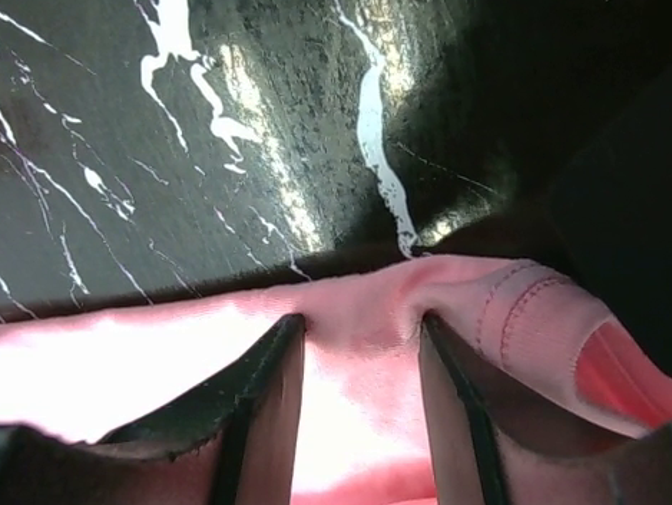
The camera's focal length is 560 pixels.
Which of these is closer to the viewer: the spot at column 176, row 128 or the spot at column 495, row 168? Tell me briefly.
The spot at column 495, row 168, it seems.

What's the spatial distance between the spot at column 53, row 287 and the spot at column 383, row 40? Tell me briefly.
approx 6.7 inches

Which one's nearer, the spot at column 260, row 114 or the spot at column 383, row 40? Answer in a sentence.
The spot at column 383, row 40 is closest.

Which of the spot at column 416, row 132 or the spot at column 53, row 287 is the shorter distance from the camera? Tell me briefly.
Closer: the spot at column 416, row 132

